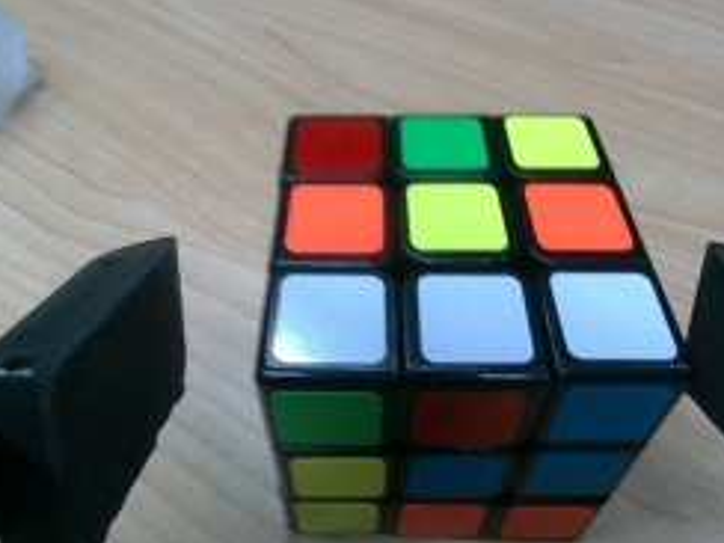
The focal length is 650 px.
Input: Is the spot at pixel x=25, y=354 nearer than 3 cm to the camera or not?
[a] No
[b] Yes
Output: a
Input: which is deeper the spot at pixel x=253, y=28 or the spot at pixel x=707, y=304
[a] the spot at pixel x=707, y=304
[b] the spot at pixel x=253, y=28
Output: b
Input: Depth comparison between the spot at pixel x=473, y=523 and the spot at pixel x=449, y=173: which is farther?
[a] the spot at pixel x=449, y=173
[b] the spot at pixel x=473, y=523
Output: b
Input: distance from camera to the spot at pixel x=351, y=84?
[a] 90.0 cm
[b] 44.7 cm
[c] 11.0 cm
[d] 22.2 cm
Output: d
